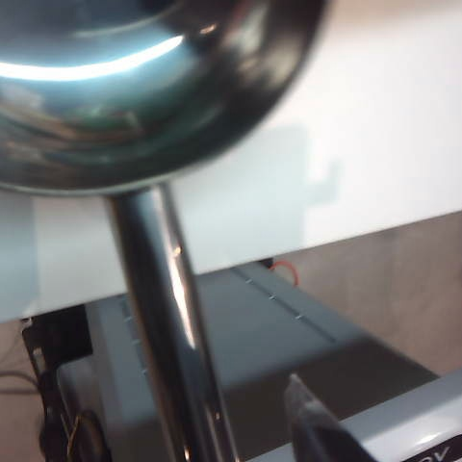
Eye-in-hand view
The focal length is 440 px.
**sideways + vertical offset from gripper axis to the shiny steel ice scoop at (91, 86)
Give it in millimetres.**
19 left, 52 up

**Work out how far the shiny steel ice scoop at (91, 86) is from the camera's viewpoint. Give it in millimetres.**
141

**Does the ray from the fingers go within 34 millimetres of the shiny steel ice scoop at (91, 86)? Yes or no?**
No.

